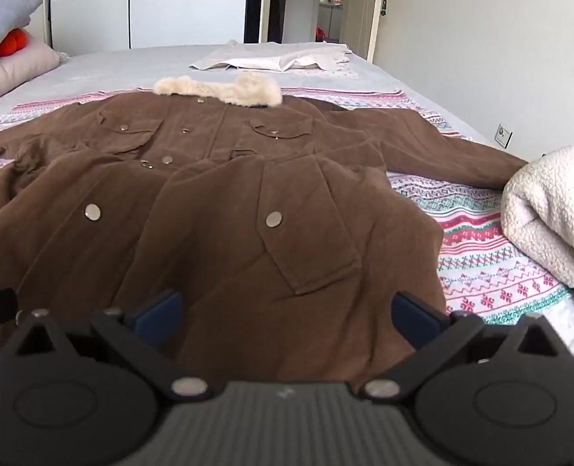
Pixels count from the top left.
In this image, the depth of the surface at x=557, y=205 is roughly 27 cm.
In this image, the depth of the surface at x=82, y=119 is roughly 50 cm.
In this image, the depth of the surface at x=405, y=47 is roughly 176 cm.
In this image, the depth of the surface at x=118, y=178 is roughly 27 cm.
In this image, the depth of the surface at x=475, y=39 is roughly 120 cm.
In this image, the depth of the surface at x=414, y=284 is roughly 19 cm.
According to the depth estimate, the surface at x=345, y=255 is 22 cm from the camera.
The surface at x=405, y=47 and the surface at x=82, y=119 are 195 cm apart.
